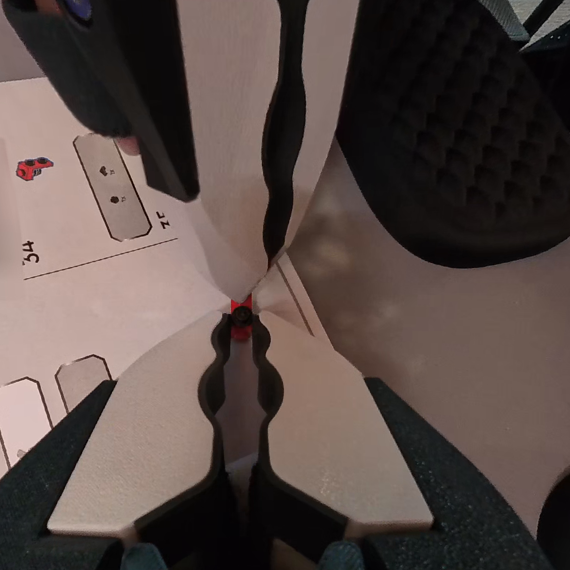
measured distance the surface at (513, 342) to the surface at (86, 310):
19 centimeters.
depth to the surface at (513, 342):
19 centimeters.
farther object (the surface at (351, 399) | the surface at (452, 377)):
The surface at (452, 377).
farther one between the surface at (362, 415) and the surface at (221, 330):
The surface at (221, 330).
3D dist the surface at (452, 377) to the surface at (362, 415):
11 centimeters.
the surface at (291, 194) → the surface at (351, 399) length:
6 centimeters.
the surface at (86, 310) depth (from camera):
14 centimeters.
